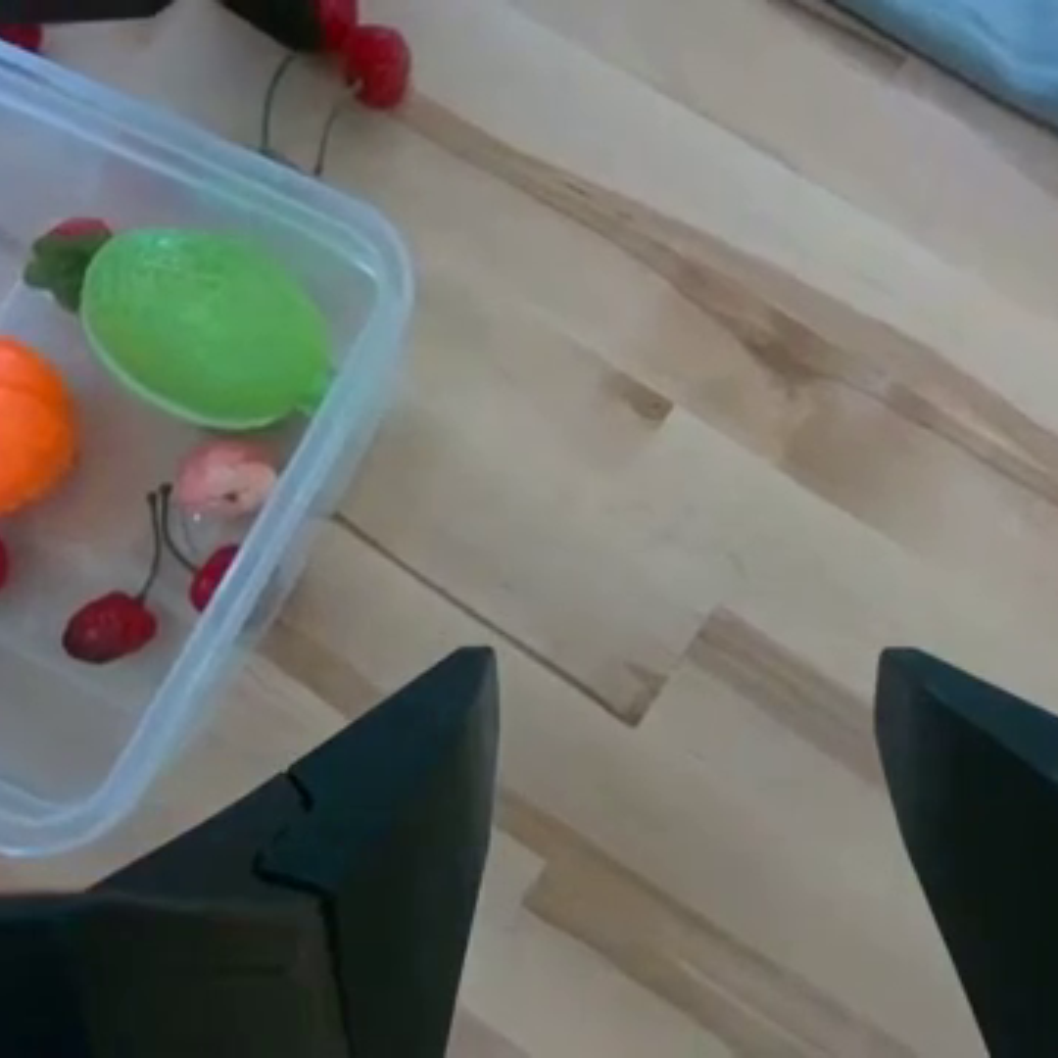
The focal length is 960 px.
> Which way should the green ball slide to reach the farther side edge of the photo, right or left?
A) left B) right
B) right
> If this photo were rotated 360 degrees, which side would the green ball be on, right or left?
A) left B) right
A) left
